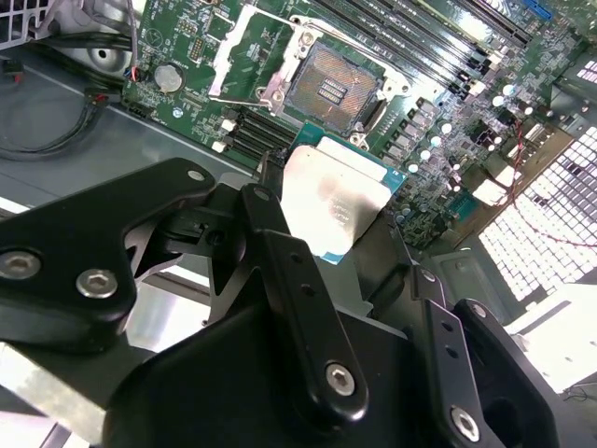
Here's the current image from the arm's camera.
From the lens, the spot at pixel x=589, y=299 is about 21.4 centimetres away.
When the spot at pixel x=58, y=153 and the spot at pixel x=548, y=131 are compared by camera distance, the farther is the spot at pixel x=548, y=131.
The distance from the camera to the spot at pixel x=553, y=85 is 27.5 centimetres.
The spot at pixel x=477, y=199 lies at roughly 32.2 centimetres from the camera.
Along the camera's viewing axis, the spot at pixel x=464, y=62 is 26.4 centimetres out.
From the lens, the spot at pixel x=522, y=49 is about 26.0 centimetres away.
